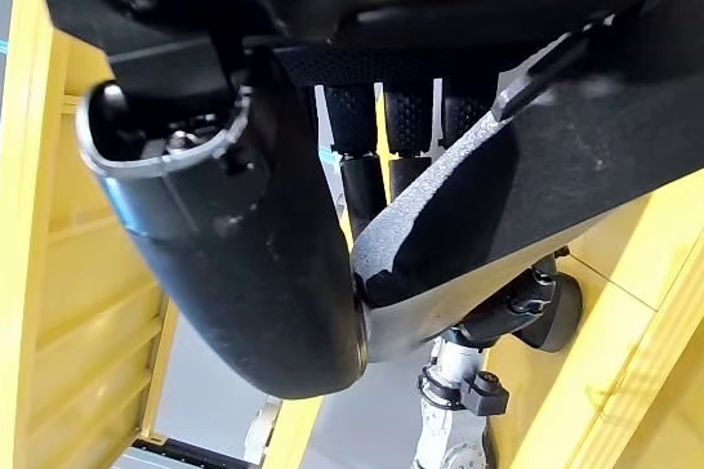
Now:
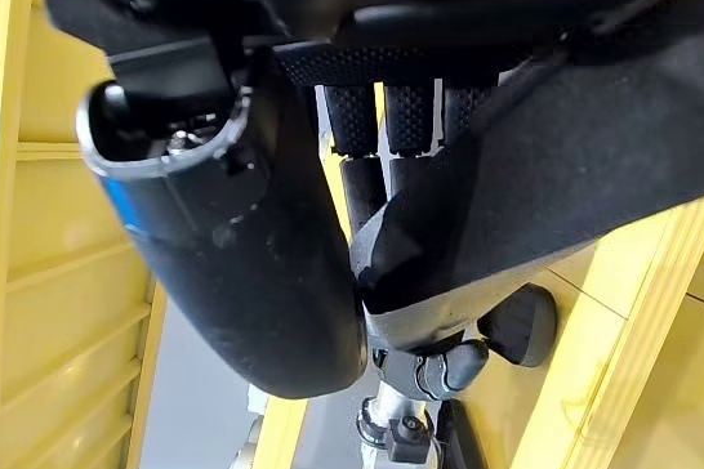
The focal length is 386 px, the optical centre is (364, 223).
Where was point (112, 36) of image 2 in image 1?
on the gripper
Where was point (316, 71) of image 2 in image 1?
on the gripper
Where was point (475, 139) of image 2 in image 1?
moved
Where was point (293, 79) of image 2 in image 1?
on the gripper
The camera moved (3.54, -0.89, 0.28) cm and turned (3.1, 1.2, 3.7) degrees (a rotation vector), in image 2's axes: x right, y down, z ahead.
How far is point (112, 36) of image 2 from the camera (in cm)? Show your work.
Match in image 1: it moves with the camera, so can't triangulate
Estimated depth ≈ 5.5 cm
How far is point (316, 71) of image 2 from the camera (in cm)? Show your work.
Match in image 1: it moves with the camera, so can't triangulate
Estimated depth ≈ 10.0 cm
